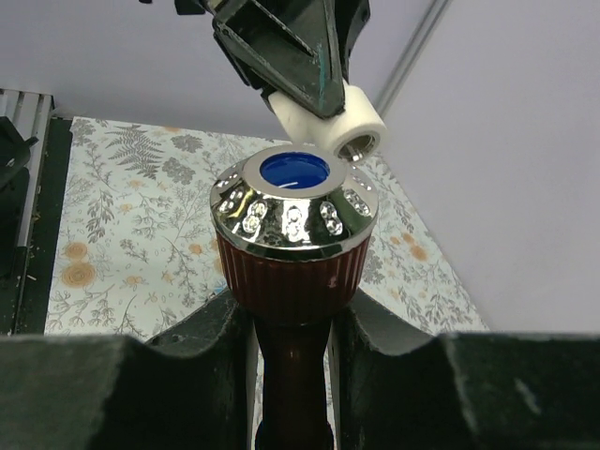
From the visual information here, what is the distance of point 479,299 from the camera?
28.10 inches

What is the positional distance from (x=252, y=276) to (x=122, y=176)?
2.038 ft

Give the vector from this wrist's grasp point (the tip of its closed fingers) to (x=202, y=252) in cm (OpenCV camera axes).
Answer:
(-14.8, 2.4, 42.8)

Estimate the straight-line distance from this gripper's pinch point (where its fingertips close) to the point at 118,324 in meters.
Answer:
0.40

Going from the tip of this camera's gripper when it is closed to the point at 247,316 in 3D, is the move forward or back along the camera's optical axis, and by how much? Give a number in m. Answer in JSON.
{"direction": "back", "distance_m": 0.050}

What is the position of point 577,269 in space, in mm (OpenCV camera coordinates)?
(430, 66, 559)

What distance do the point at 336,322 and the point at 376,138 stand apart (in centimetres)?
12.0

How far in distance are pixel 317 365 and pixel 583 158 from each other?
0.63 meters

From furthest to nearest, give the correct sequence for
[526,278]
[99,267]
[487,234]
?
[487,234] → [526,278] → [99,267]

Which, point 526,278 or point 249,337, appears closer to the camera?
point 249,337

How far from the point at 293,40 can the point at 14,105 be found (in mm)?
682

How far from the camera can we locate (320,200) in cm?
7.5

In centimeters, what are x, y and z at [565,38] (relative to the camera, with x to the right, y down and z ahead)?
(41.8, -29.3, 57.0)

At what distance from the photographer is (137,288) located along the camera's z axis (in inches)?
19.70

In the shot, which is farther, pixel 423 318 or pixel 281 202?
pixel 423 318

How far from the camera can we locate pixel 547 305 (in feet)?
1.97

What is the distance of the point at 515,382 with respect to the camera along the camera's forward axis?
0.03 metres

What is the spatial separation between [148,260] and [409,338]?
0.52 meters

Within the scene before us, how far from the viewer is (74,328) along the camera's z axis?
439mm

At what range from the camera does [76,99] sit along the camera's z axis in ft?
2.35

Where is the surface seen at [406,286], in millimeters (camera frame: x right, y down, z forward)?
(201, 112, 682)

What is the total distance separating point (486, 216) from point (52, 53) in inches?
33.29

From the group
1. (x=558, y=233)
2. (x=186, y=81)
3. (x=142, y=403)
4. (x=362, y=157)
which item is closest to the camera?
(x=142, y=403)

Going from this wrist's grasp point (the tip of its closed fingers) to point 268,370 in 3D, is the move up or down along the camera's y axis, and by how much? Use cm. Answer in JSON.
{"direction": "down", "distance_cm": 2.4}

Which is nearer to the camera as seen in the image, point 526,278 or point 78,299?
point 78,299

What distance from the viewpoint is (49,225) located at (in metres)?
0.52

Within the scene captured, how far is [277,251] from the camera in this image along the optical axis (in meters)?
0.07
